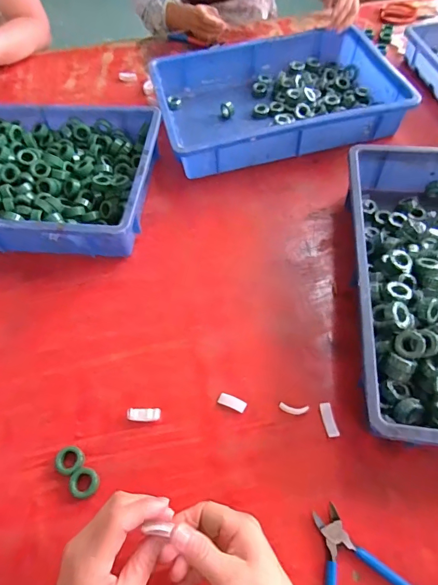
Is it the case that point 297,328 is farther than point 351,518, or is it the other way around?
point 297,328

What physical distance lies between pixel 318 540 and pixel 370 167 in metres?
0.525

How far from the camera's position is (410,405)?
427 millimetres

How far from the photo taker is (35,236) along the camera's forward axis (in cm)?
58.6

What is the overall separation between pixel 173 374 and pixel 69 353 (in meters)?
0.146

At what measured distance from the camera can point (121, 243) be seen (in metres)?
0.595

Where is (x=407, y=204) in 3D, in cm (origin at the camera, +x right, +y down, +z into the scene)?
(29.8, -13.9, 62.6)

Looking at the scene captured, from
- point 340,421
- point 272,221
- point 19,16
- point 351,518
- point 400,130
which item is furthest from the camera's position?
point 19,16

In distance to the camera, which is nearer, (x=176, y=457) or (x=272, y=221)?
(x=176, y=457)

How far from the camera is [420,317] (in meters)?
0.471

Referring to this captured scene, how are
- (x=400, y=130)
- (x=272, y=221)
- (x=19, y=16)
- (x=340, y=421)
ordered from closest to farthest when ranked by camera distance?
(x=340, y=421)
(x=272, y=221)
(x=400, y=130)
(x=19, y=16)

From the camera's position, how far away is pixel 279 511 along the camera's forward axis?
42.7 centimetres

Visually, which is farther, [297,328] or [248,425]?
[297,328]

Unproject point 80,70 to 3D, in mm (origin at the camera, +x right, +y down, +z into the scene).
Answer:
(-318, -508, 908)

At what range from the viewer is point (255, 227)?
25.29 inches

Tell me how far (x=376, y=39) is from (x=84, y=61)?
68.2cm

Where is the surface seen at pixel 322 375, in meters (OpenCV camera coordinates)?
(0.131, 0.105, 0.503)

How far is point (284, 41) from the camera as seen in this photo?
2.669 ft

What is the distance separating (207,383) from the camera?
50.6 centimetres

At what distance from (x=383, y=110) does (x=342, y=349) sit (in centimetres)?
42.9

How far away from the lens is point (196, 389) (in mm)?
502

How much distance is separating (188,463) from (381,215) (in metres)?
0.455

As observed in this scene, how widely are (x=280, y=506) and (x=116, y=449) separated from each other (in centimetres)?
19.6
